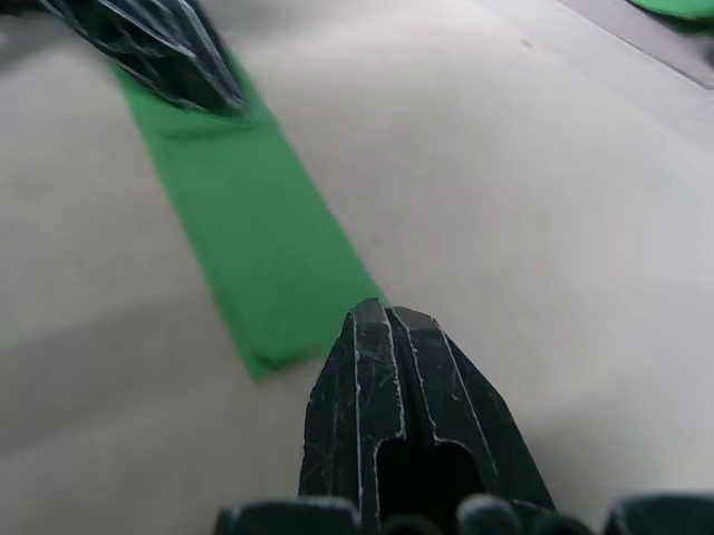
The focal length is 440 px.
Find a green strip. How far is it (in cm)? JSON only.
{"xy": [286, 275], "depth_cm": 10.2}
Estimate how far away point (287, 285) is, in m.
0.10
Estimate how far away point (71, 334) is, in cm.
8.8
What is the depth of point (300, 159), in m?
0.12
